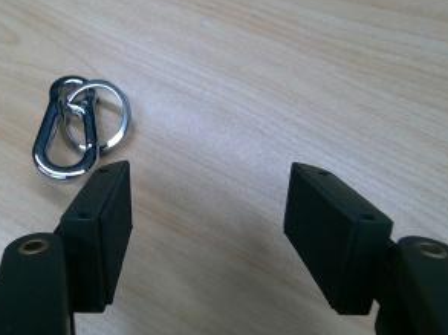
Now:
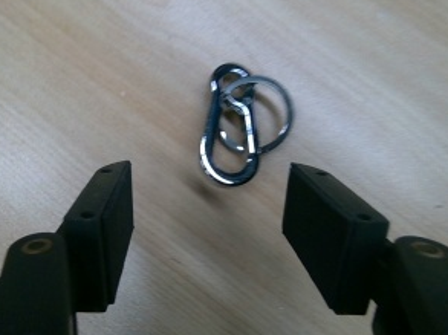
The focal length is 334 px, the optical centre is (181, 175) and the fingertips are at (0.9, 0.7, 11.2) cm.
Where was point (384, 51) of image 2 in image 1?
[215, 48]
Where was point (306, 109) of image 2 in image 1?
[150, 106]
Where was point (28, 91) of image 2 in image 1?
out of view
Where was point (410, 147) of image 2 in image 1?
[253, 124]
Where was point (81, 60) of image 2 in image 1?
out of view
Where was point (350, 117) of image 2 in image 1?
[192, 106]
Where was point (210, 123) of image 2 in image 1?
[44, 126]
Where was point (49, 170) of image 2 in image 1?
out of view
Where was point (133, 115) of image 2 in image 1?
out of view
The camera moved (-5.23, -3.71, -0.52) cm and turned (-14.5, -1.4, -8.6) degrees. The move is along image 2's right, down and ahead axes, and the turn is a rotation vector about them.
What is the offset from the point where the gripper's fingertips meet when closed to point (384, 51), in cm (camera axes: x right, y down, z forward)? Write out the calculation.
In image 1: (215, 48)
Lens distortion: small
With the camera's turn undone = (215, 48) rotated by (14.5, 1.4, 8.6) degrees = (257, -53)
Shift in x = 257 - 384 = -127 px
Pixels from centre = 257 - 181 = 76 px
Depth = (focal length * move right - pixels from centre * move ahead) / shift = (334 * (-5.23) - 76 * (-0.52)) / (-127) = (-1746.82 - (-39.52)) / (-127) = -1707.3 / (-127) = 13.4 cm
Right of the camera = (x - centre x) * depth / focal length = (384 - 181) * 13.4 / 334 = 8.1 cm
Down from the camera = (y - centre y) * depth / focal length = (51 - 175) * 13.4 / 334 = -5.0 cm
From the fingertips = (right, down, depth) - fingertips = (8.1, -5.0, 13.4) - (0.9, 0.7, 11.2) = (7.2, -5.7, 2.2) cm
Between the fingers? no
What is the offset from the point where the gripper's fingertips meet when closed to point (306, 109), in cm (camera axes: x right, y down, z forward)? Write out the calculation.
In image 1: (150, 106)
Lens distortion: small
With the camera's turn undone = (150, 106) rotated by (14.5, 1.4, 8.6) degrees = (174, 8)
Shift in x = 174 - 306 = -132 px
Pixels from centre = 174 - 181 = -7 px
Depth = (focal length * move right - pixels from centre * move ahead) / shift = (334 * (-5.23) - (-7) * (-0.52)) / (-132) = (-1746.82 - 3.64) / (-132) = -1750.46 / (-132) = 13.3 cm
Right of the camera = (x - centre x) * depth / focal length = (306 - 181) * 13.3 / 334 = 5.0 cm
Down from the camera = (y - centre y) * depth / focal length = (109 - 175) * 13.3 / 334 = -2.6 cm
From the fingertips = (right, down, depth) - fingertips = (5.0, -2.6, 13.3) - (0.9, 0.7, 11.2) = (4.1, -3.3, 2.1) cm
Between the fingers? no
